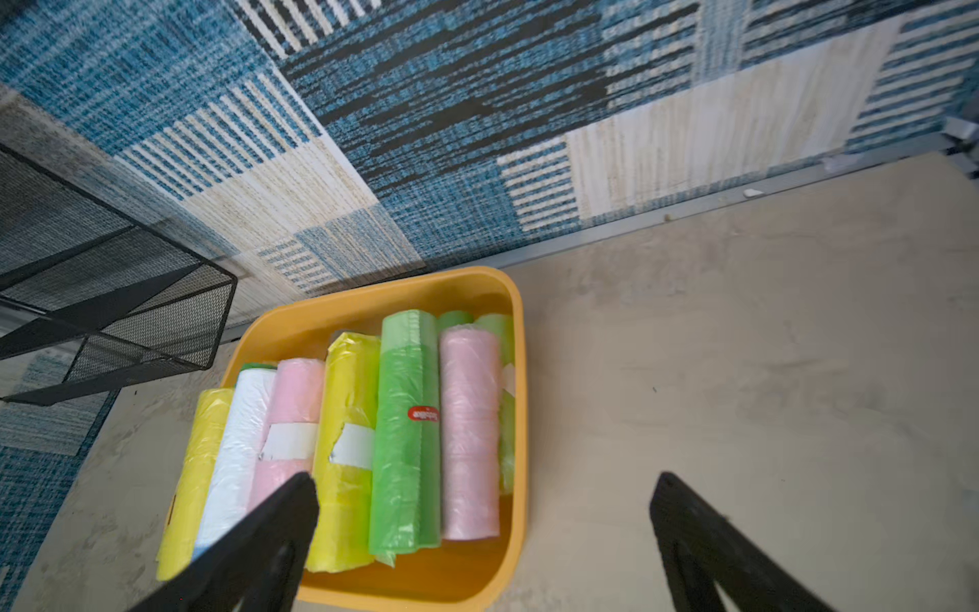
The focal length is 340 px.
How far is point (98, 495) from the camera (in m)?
0.496
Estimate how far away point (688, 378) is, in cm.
29.7
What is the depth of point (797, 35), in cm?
26.5
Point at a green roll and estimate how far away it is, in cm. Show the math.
Position in the image: (409, 424)
Edge pixels: (375, 437), (440, 437)
Size in pixels = 440 - 375 = 65 px
Actual size ≈ 4.3 cm
Distance = focal length · actual size / size in pixels = 340 · 4.3 / 65 = 22.5 cm
